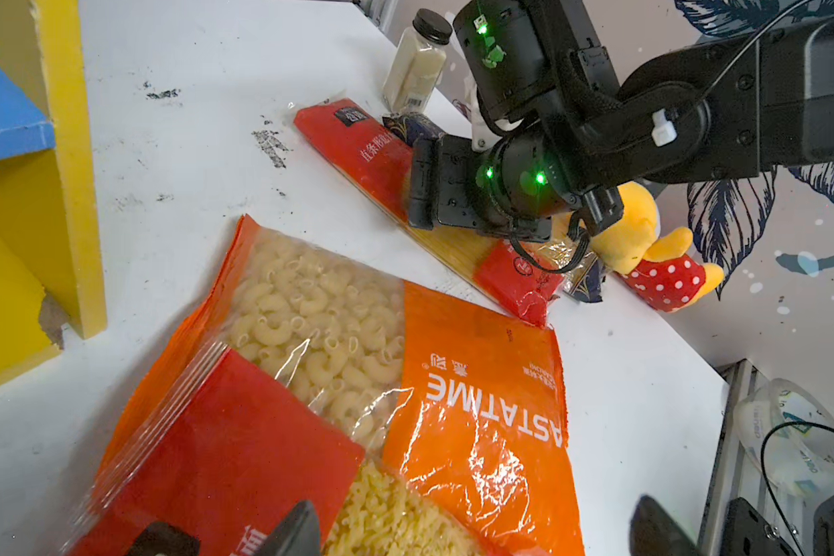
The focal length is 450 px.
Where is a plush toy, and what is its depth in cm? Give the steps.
Position in the image: (664, 275)
Opposite edges: (624, 282), (675, 229)
Size in pixels = √((675 - 624)² + (282 - 229)²) = 74 px
True size ≈ 8.0 cm
Depth = focal length · true size / size in pixels = 450 · 8.0 / 74 = 48.6 cm
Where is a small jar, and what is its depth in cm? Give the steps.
Position in the image: (419, 57)
Opposite edges: (395, 56), (441, 72)
Size in pixels = √((441 - 395)² + (72 - 56)²) = 49 px
True size ≈ 5.3 cm
Depth = focal length · true size / size in pixels = 450 · 5.3 / 49 = 48.7 cm
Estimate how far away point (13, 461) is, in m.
0.209
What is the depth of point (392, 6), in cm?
70.8
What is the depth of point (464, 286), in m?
0.422
